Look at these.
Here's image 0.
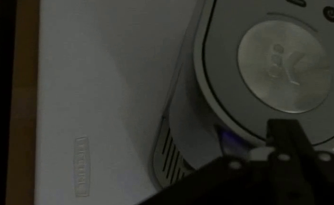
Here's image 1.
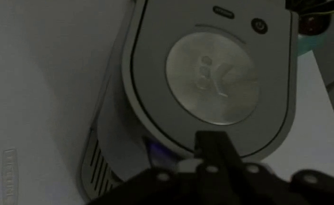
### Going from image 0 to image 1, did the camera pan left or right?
right

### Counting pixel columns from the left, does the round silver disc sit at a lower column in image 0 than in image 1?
no

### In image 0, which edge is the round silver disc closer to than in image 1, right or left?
right

